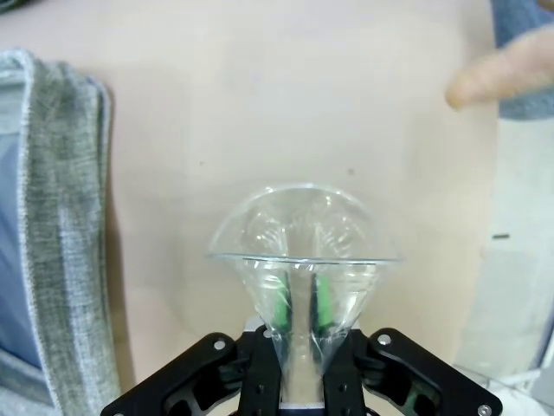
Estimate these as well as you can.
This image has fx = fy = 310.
* **the surface at (504,373) camera depth:** 108 cm
* **the surface at (115,47) depth:** 17 cm
* **the surface at (109,315) camera distance:** 20 cm
* **nearer of the surface at (28,179) and the surface at (27,343):** the surface at (28,179)
* **farther from viewpoint the surface at (281,206) vs the surface at (547,133):** the surface at (547,133)
